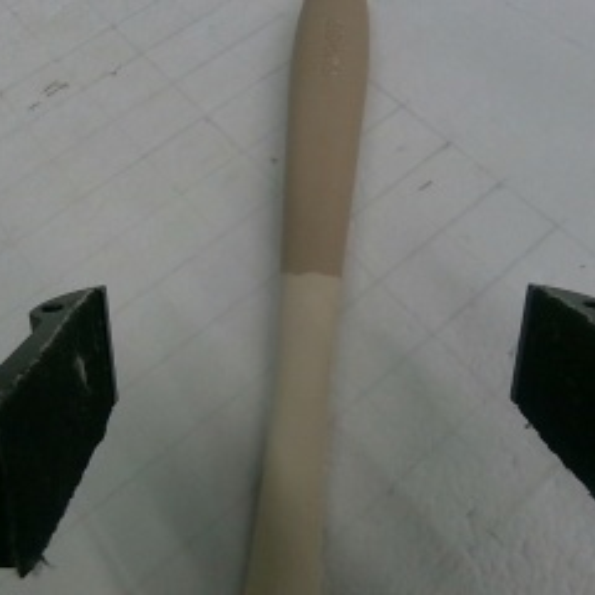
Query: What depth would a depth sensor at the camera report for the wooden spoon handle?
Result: 161 millimetres
